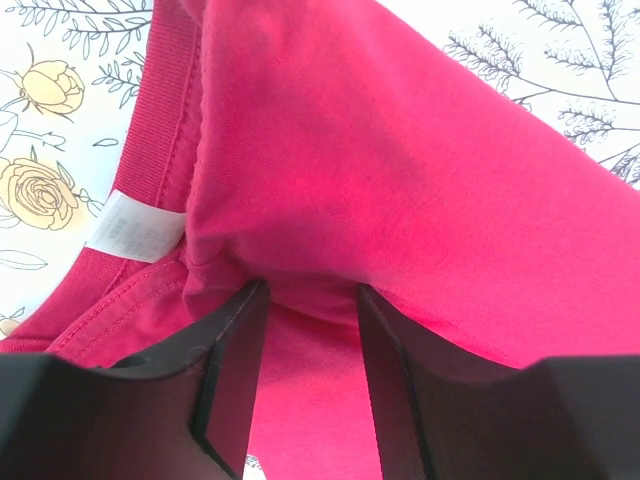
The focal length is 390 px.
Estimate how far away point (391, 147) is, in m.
0.125
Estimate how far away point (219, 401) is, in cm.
8.0
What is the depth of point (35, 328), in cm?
15.5
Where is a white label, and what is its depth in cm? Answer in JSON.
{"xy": [134, 230], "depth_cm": 14.1}
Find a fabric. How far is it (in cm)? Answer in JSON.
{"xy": [332, 155], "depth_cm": 12.8}
